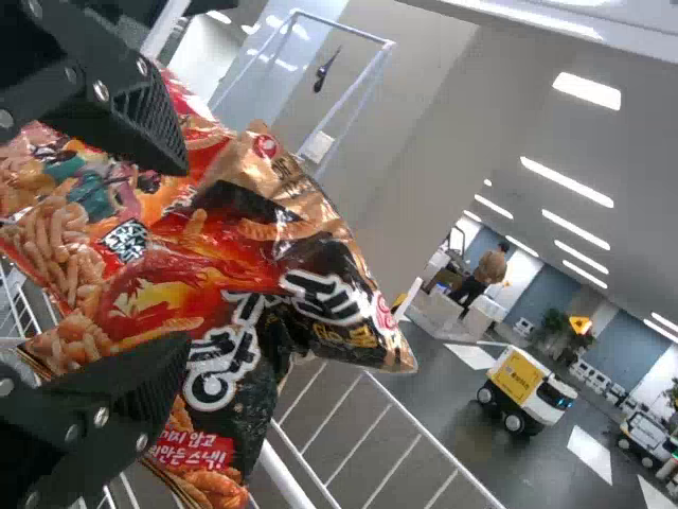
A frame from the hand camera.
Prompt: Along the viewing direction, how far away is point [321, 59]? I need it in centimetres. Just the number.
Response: 181.9

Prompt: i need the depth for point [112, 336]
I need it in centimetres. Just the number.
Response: 20.4

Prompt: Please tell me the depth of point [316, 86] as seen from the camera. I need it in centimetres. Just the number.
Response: 179.5

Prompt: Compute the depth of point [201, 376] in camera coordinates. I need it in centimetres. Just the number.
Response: 21.9

